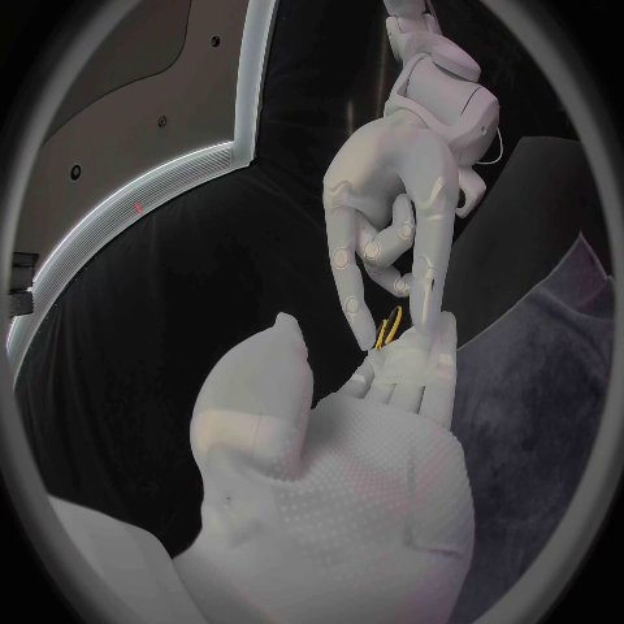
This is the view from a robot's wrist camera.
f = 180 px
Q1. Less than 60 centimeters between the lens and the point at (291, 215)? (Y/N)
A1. N

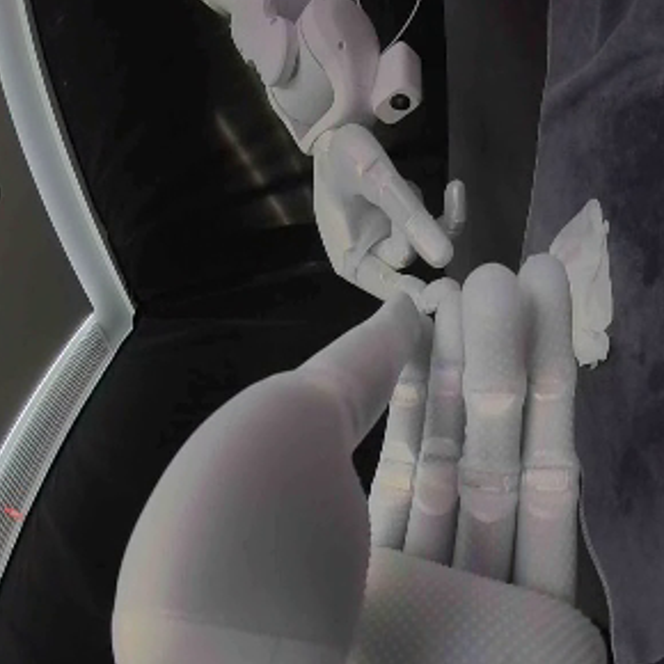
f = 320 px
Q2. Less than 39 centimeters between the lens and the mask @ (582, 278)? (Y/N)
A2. Y

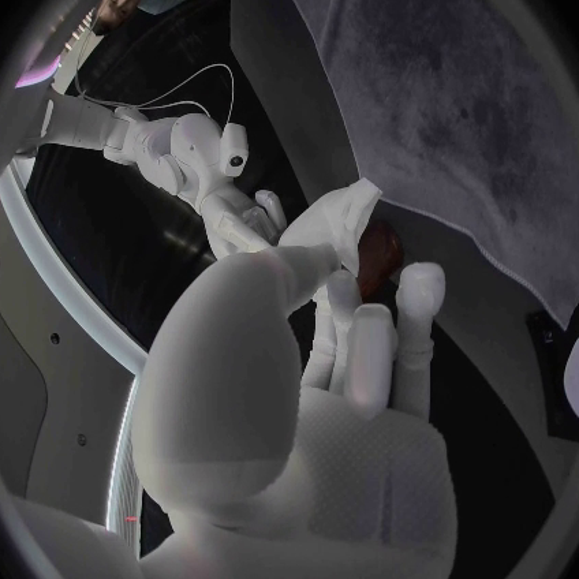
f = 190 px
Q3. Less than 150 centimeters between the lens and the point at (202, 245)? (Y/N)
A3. Y

